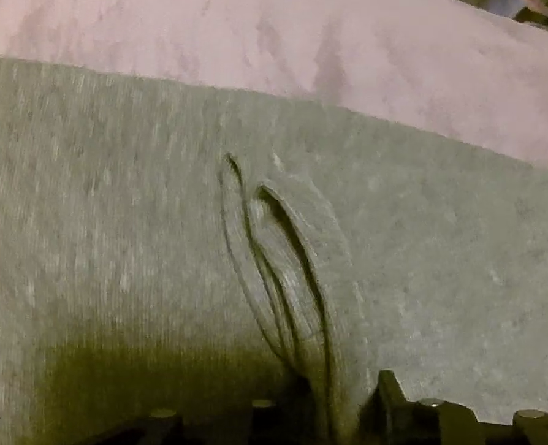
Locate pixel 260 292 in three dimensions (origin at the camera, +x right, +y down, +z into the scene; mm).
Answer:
(-4, 22, 141)

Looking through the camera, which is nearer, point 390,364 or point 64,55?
point 390,364

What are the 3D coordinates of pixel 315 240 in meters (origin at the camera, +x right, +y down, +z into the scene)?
(0.014, 0.006, 0.151)

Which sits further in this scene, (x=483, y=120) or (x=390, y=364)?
(x=483, y=120)

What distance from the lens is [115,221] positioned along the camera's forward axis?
0.452 ft

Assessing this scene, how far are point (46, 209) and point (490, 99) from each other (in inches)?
11.69

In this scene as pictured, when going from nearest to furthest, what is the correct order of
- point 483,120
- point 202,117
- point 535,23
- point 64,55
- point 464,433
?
point 464,433, point 202,117, point 64,55, point 483,120, point 535,23

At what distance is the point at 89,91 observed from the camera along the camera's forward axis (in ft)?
0.503

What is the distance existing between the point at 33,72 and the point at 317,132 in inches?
4.56

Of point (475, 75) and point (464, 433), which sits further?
point (475, 75)

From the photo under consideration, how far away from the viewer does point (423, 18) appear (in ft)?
1.145

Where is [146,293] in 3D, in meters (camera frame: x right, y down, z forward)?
(-0.039, 0.020, 0.134)

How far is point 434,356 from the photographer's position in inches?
5.67

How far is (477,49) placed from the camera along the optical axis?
0.343 m

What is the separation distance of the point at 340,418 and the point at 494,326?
0.082m

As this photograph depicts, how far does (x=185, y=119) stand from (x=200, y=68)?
0.291 ft

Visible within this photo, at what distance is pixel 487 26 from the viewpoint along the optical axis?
0.381m

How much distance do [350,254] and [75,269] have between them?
3.51 inches

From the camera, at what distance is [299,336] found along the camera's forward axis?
133 millimetres

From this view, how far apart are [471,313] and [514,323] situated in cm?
2.5

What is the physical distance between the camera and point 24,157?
132 millimetres

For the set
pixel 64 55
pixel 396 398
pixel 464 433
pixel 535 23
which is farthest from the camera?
pixel 535 23

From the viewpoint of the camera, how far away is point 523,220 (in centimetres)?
19.6
